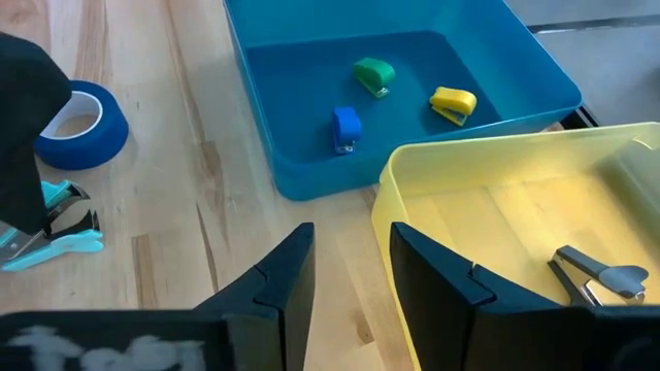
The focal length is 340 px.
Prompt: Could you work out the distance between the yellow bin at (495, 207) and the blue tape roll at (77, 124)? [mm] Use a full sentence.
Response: Measured in 3D, the distance from the yellow bin at (495, 207) to the blue tape roll at (77, 124) is 331 mm.

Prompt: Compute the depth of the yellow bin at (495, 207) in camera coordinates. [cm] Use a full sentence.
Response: The z-distance from the camera to the yellow bin at (495, 207) is 27.9 cm.

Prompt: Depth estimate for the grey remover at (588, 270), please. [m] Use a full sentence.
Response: The estimated depth of the grey remover at (588, 270) from the camera is 0.229 m.

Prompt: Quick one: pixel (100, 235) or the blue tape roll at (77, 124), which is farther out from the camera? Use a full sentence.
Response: Of the blue tape roll at (77, 124) and pixel (100, 235), the more distant from the viewpoint is the blue tape roll at (77, 124).

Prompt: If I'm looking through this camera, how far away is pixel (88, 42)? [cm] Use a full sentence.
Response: The camera is separated from pixel (88, 42) by 28.9 cm.

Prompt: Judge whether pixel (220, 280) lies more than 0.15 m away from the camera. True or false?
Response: true

